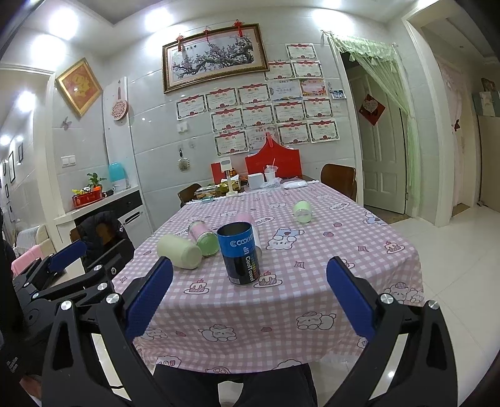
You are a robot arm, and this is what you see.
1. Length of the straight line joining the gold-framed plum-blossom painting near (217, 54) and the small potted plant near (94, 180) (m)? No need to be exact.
1.6 meters.
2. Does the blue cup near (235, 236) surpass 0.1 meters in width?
No.
